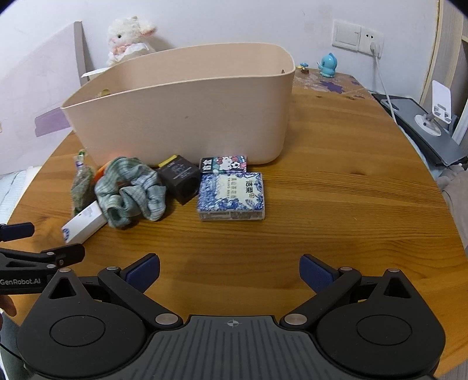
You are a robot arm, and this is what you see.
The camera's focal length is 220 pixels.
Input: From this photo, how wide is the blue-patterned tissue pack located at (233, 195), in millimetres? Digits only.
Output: 63
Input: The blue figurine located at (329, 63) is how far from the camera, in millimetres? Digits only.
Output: 453
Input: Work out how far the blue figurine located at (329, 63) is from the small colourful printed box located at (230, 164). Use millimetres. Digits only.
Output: 475
